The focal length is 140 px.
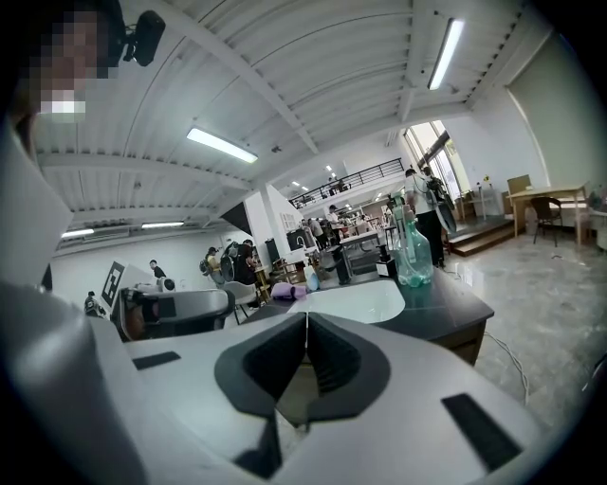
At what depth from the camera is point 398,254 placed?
1.478 ft

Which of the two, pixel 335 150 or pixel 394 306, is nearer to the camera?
pixel 394 306

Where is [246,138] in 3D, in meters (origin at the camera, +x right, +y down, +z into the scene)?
(-1.011, -1.699, 1.929)

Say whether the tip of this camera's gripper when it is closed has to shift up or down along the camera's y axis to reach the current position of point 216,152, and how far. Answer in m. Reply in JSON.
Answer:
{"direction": "up", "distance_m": 1.583}

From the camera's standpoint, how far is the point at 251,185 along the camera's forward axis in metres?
3.425

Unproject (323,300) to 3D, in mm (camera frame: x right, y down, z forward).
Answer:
(67, 246, 574)

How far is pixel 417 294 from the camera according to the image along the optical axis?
36.3cm

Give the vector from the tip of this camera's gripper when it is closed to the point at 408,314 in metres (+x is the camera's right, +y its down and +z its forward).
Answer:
(0.267, 0.133, 0.196)

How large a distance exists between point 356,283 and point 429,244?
356mm

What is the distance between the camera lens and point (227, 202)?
376.4cm

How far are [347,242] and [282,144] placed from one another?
7.447 ft

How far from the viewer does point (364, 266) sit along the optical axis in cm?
275.9

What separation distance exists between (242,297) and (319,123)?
10.157 ft

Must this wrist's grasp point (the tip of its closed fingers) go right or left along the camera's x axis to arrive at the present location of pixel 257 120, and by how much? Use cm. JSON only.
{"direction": "left", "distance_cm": 72.7}

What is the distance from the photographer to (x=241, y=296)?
72.18 inches

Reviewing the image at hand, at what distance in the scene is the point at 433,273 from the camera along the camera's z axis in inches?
16.79

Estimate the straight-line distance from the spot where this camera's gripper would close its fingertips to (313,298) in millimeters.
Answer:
551

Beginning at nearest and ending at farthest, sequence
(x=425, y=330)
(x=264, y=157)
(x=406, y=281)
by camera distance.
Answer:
(x=425, y=330), (x=406, y=281), (x=264, y=157)

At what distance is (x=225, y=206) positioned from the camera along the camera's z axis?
3824 mm

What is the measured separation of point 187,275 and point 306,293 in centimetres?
516.1

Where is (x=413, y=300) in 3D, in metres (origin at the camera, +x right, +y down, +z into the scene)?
(0.309, 0.170, 0.343)

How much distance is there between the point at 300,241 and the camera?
11.264 ft

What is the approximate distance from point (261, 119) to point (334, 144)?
1563 millimetres

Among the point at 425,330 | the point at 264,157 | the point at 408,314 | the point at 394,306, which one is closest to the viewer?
the point at 425,330

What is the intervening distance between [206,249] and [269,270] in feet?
9.128

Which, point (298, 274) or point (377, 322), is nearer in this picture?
point (377, 322)

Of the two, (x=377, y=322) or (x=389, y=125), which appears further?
(x=389, y=125)
